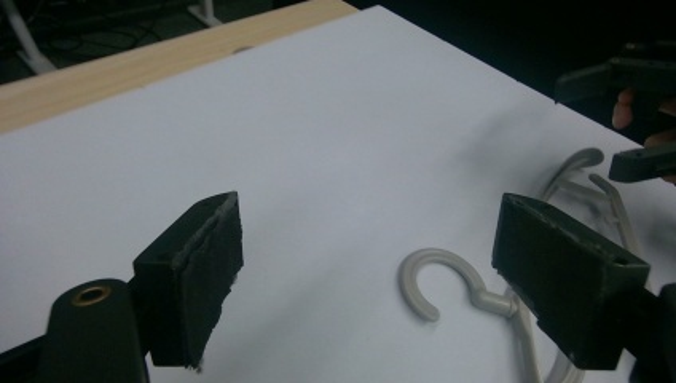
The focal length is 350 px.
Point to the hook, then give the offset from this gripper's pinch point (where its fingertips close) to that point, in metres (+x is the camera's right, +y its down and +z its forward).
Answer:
(410, 280), offset (0.043, 0.057, 0.138)

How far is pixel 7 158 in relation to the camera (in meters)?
0.262

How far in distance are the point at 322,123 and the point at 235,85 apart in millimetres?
104

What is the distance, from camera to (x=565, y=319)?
0.073 metres

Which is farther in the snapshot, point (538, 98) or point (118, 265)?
point (538, 98)

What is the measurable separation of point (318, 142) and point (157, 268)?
278mm

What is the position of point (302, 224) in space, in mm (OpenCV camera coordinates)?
(-28, 25, 273)

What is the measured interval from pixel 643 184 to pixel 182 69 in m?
0.539

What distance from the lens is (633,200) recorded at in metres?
0.362

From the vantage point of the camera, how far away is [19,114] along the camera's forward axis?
0.316 m

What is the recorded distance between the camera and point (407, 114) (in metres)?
0.389

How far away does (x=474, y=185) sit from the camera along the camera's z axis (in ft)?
1.097

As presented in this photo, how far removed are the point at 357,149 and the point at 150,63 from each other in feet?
0.875

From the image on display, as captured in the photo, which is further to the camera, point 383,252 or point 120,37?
point 120,37

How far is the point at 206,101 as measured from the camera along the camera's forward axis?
1.123 feet

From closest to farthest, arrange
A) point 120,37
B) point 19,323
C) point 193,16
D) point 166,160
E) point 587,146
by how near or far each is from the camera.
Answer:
point 19,323 → point 166,160 → point 587,146 → point 120,37 → point 193,16

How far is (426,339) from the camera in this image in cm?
23.3

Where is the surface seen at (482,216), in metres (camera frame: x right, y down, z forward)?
(0.130, 0.022, 0.312)
